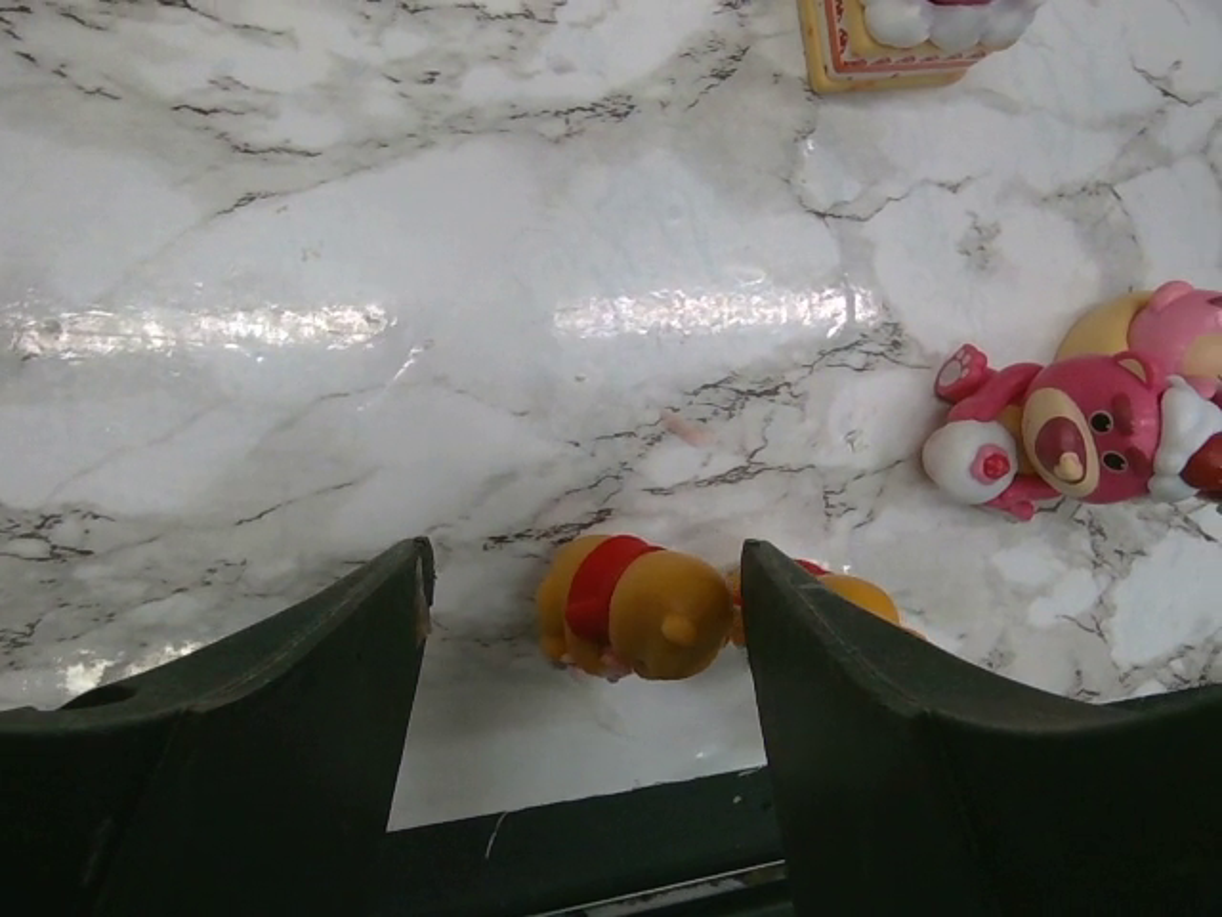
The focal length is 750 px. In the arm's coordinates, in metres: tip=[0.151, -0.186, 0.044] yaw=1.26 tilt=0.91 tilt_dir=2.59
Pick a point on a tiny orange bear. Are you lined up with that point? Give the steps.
Tiny orange bear: at (625, 606)
Spot straight below the gripper: (584, 562)
Error right in the image ≈ 0.002 m
Error up in the image ≈ -0.005 m
Image right, in the arm's axes = (cos(yaw), sin(yaw)) = (cos(1.26), sin(1.26)) = (0.306, 0.952)
Image up, in the arm's axes = (-sin(yaw), cos(yaw)) = (-0.952, 0.306)
Move = error right * image right + error up * image up = 0.002 * (0.306, 0.952) + (-0.005) * (-0.952, 0.306) = (0.005, 0.000) m
Target = tip + move = (0.151, -0.186) + (0.005, 0.000) = (0.156, -0.186) m
Distance to move = sqrt(0.005^2 + 0.000^2) = 0.005 m
Lined up (within 0.02 m)? 0.005 < 0.02, so yes
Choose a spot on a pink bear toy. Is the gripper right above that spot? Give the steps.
Pink bear toy: at (1083, 428)
Spot straight below the gripper: (584, 562)
Error right in the image ≈ 0.115 m
Error up in the image ≈ 0.028 m
Image right, in the arm's axes = (cos(yaw), sin(yaw)) = (cos(1.26), sin(1.26)) = (0.306, 0.952)
Image up, in the arm's axes = (-sin(yaw), cos(yaw)) = (-0.952, 0.306)
Move = error right * image right + error up * image up = 0.115 * (0.306, 0.952) + 0.028 * (-0.952, 0.306) = (0.009, 0.118) m
Target = tip + move = (0.151, -0.186) + (0.009, 0.118) = (0.160, -0.068) m
Distance to move = sqrt(0.009^2 + 0.118^2) = 0.118 m
Lined up (within 0.02 m)? 0.118 >= 0.02, so no
